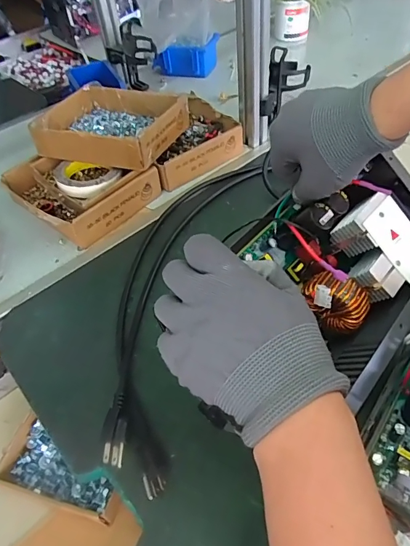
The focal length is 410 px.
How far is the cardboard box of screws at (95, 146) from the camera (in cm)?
70.1
